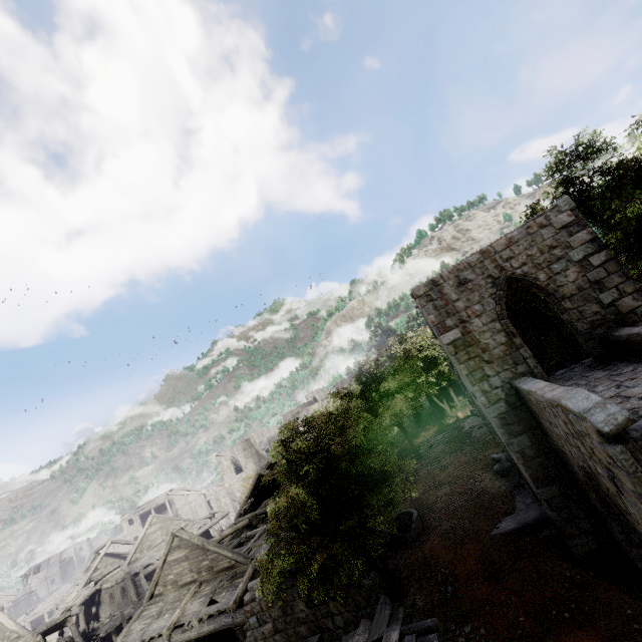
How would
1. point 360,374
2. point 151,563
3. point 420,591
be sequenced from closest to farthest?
point 420,591, point 360,374, point 151,563

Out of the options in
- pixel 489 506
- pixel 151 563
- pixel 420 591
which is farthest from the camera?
pixel 151 563

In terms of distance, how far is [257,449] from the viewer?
182ft

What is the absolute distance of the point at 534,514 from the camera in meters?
12.6

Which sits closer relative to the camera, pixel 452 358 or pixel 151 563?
pixel 452 358

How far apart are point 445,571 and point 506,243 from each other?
12.5m

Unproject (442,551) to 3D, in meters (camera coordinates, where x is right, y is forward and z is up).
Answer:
(4.97, 13.10, -9.40)

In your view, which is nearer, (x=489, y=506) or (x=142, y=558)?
(x=489, y=506)

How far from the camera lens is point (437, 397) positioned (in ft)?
121

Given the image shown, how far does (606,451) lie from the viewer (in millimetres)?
5715

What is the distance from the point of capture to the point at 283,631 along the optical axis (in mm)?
11898

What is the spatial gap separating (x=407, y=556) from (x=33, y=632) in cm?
3050

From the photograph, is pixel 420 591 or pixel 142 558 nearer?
pixel 420 591

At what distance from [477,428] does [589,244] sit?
15682 millimetres

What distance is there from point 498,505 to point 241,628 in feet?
42.6

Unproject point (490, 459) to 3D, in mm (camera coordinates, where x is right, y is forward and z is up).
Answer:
(9700, 18422, -7973)

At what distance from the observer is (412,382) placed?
23047 millimetres

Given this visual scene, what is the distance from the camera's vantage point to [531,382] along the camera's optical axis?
927 centimetres

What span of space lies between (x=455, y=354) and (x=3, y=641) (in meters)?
40.9

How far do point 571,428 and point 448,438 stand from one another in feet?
58.9

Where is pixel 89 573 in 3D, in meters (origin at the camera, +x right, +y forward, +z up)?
(-25.80, 35.81, -28.15)

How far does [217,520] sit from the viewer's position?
38.2 meters

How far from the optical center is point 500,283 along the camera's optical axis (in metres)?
11.4
